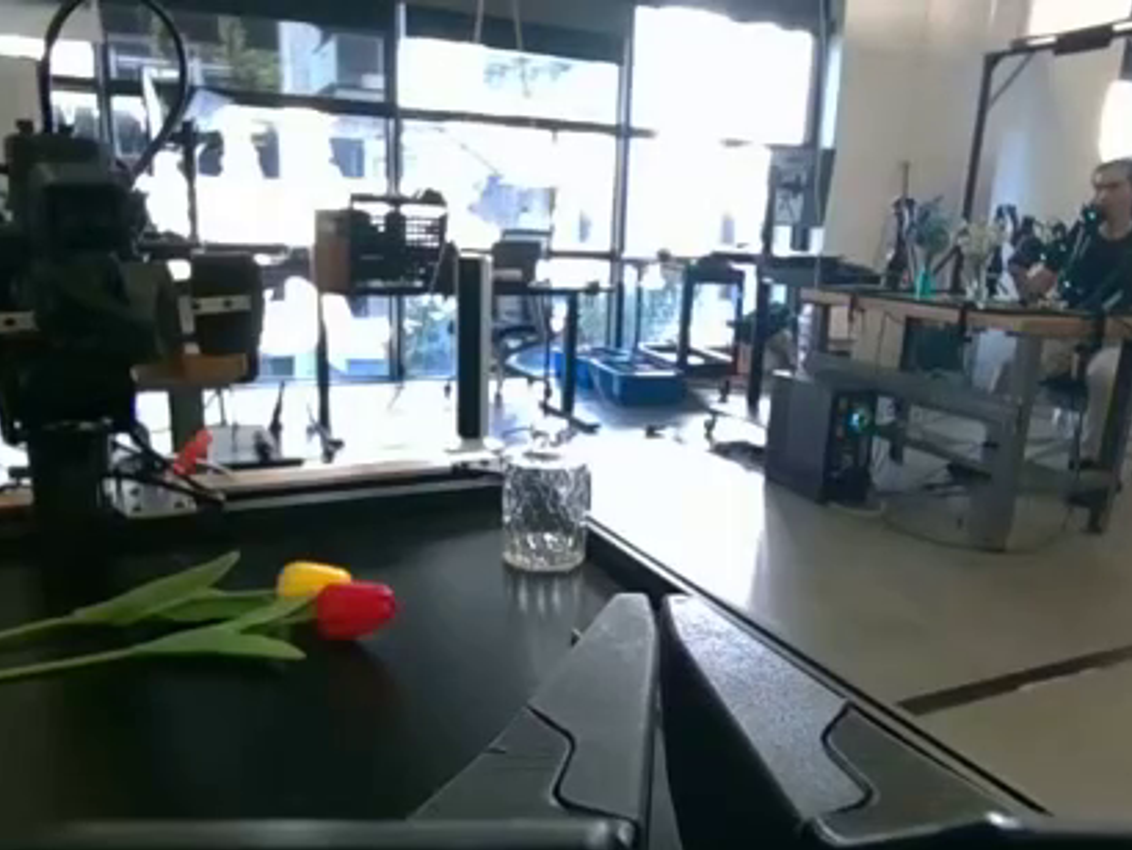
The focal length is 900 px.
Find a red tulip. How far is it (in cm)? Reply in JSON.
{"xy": [357, 605], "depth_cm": 53.7}
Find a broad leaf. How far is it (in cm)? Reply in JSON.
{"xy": [167, 591], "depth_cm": 56.0}
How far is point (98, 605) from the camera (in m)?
0.547
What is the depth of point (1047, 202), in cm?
397.4
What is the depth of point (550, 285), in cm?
462.2
